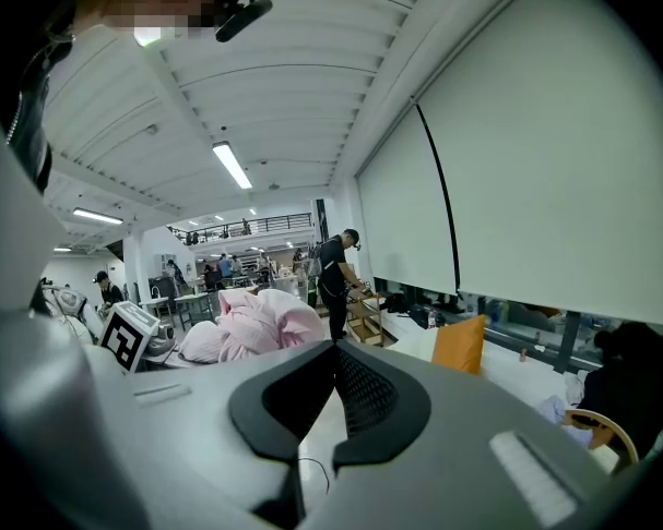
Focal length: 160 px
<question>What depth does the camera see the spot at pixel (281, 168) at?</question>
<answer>2.73 m</answer>
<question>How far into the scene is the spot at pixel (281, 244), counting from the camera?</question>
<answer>4.84 m</answer>
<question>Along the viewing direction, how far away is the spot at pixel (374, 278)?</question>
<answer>2.91 m</answer>
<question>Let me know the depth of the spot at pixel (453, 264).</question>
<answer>1.16 m</answer>
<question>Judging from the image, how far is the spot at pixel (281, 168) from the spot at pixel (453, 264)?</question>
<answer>3.04 m</answer>
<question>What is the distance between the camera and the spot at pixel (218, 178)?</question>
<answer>2.54 m</answer>
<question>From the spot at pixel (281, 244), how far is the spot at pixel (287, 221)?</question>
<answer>0.73 m</answer>
